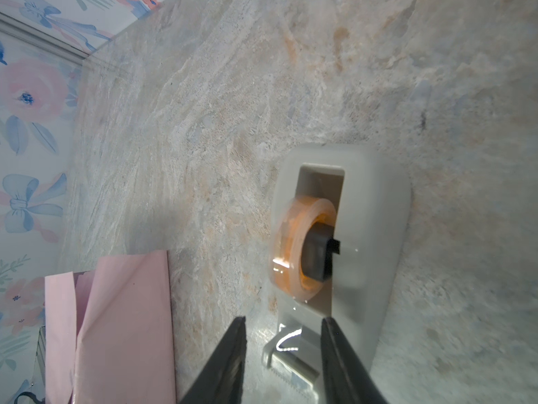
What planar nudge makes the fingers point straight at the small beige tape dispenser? 0.026 m to the right, then 0.047 m up.
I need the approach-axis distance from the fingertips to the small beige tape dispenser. 0.023 m.
